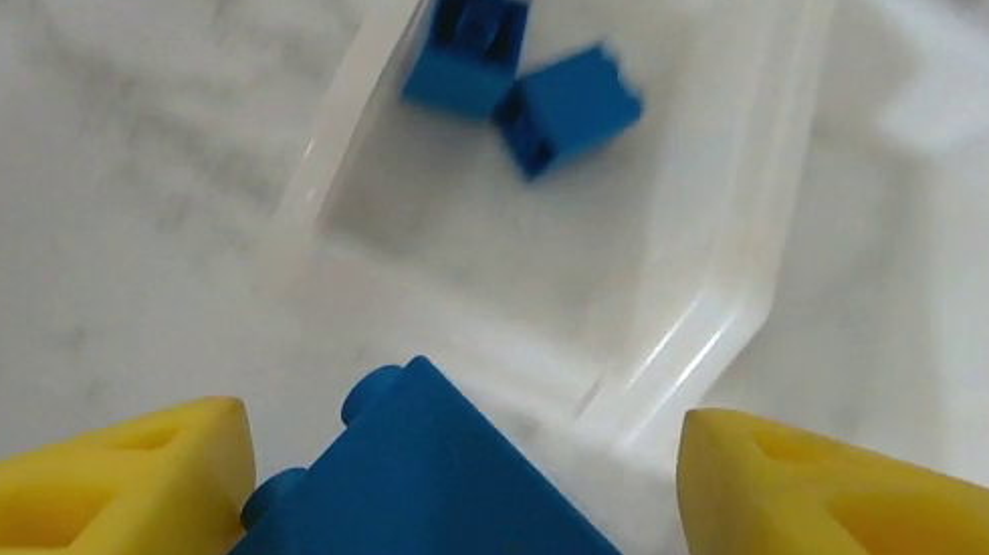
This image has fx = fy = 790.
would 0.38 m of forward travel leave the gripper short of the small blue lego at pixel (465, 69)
No.
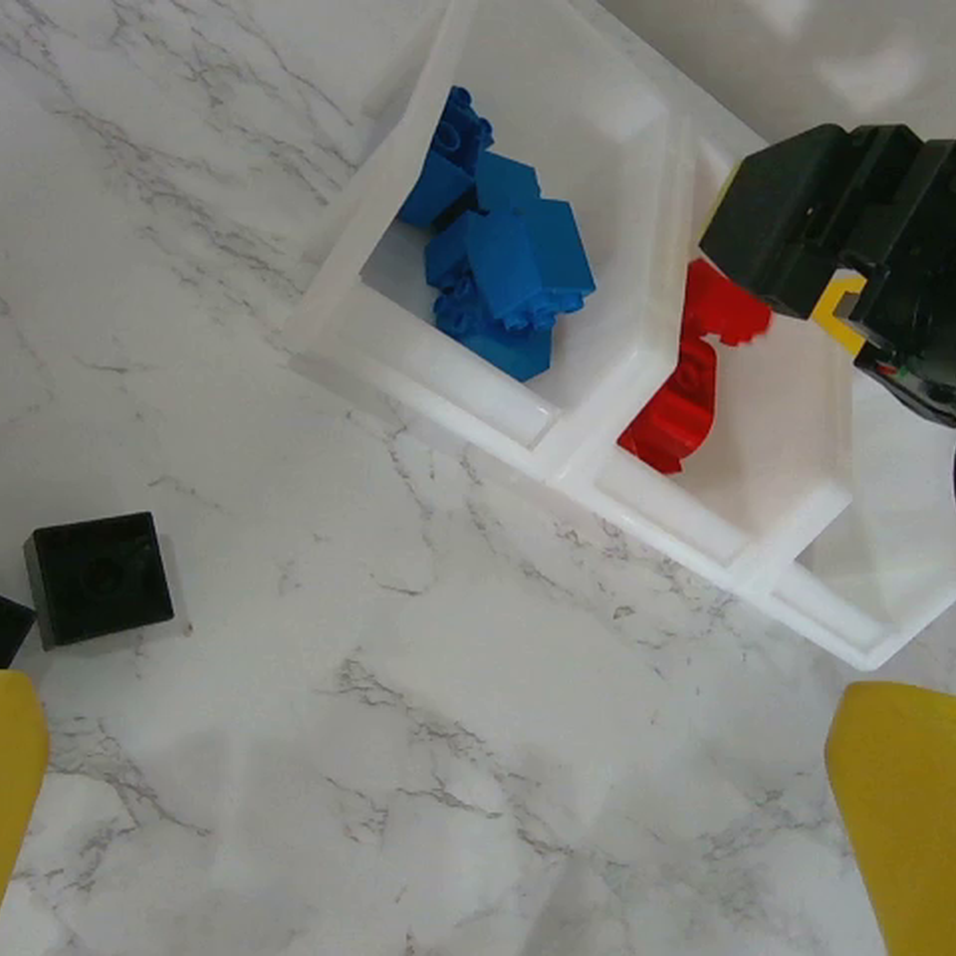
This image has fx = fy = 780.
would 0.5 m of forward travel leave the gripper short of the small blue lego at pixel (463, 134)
No.
